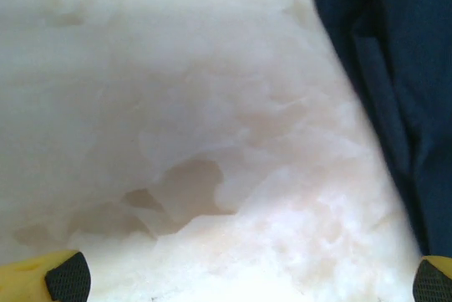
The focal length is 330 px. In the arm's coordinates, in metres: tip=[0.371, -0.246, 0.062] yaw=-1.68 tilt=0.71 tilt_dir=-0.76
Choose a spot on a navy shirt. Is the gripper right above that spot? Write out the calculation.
Navy shirt: at (442, 97)
Going straight down, the gripper lands at: (199, 242)
Error right in the picture ~ 0.111 m
Error up in the picture ~ 0.065 m
Picture right, in the arm's axes = (cos(yaw), sin(yaw)) = (cos(-1.68), sin(-1.68)) = (-0.109, -0.994)
Picture up, in the arm's axes = (-sin(yaw), cos(yaw)) = (0.994, -0.109)
Move = error right * picture right + error up * picture up = 0.111 * (-0.109, -0.994) + 0.065 * (0.994, -0.109) = (0.053, -0.117) m
New position = tip + move = (0.371, -0.246) + (0.053, -0.117) = (0.424, -0.363) m
Distance to move = sqrt(0.053**2 + (-0.117)**2) = 0.128 m
Lined up (within 0.02 m)? 0.128 >= 0.02, so no
